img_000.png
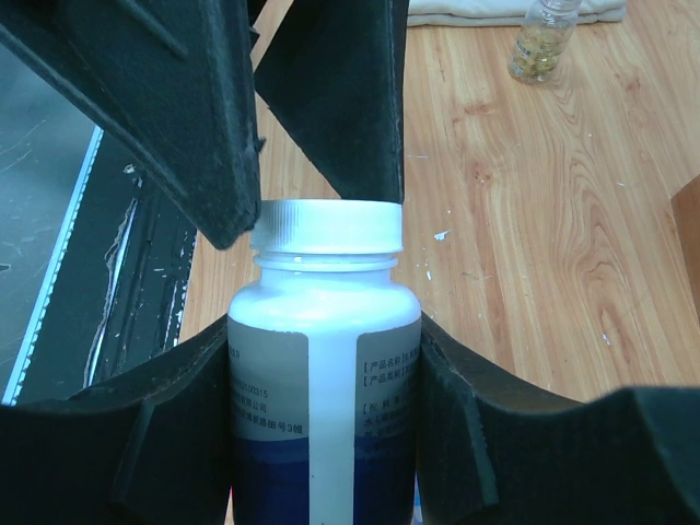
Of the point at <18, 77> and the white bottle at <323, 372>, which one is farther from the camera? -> The point at <18, 77>
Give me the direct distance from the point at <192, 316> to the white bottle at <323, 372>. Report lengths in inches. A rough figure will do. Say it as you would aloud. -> Twelve inches
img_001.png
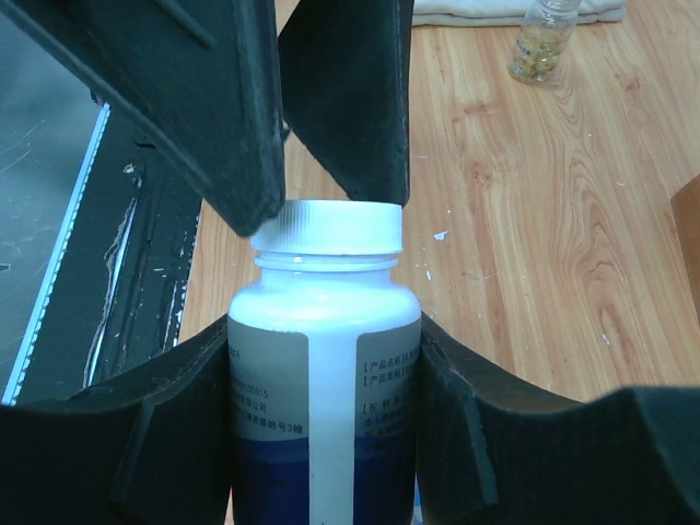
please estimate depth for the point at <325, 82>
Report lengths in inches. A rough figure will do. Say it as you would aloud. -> Six inches
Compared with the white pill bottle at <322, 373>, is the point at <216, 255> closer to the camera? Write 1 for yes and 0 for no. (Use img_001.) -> 0
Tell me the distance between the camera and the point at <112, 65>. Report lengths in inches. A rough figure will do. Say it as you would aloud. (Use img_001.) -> Four inches
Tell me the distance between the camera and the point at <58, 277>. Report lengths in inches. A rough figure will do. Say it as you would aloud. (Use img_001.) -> Fifteen inches
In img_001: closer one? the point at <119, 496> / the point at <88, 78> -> The point at <119, 496>
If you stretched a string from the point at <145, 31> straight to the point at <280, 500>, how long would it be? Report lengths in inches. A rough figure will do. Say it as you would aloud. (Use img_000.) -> Four inches
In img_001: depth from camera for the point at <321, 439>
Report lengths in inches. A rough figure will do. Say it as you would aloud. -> Four inches
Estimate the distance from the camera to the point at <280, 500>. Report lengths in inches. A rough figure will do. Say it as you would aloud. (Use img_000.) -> Four inches
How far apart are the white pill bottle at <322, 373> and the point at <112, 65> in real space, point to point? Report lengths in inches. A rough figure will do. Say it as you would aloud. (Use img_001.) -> Three inches
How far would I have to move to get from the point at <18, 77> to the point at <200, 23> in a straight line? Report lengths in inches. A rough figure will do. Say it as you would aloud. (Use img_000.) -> Twenty-two inches
